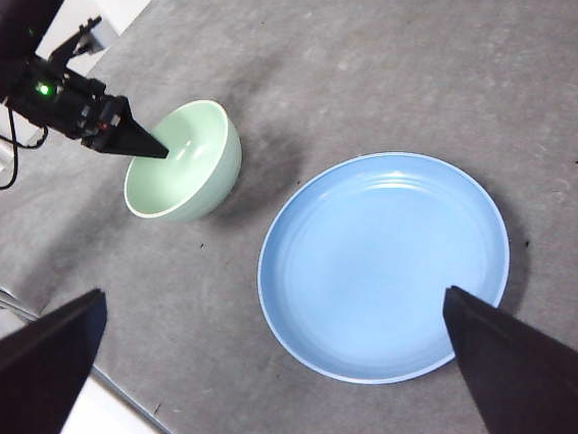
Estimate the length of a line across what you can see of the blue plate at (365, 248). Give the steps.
Real span ≈ 19.4 cm
Edges: (301, 361), (461, 171)
Apparent span = √((461 − 301)² + (361 − 171)²) = 248 px
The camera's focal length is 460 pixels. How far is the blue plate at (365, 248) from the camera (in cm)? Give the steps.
Distance from the camera = focal length × real span ÷ apparent span = 460 × 19.4 ÷ 248 = 36.0 cm
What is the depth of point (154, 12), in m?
0.857
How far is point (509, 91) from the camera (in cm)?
42.5
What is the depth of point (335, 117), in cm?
50.3
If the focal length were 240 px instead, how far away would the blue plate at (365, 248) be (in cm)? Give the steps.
Distance from the camera = focal length × real span ÷ apparent span = 240 × 19.4 ÷ 248 = 18.8 cm
